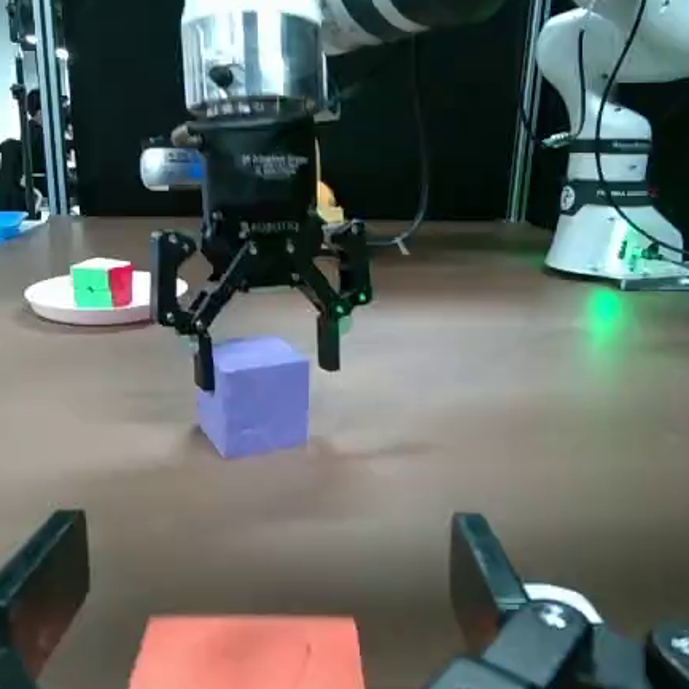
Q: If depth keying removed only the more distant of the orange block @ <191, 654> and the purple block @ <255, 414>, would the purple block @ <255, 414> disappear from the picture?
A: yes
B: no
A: A
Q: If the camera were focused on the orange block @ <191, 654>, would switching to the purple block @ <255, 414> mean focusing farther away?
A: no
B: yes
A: B
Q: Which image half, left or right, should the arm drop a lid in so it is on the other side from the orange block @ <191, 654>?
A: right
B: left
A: A
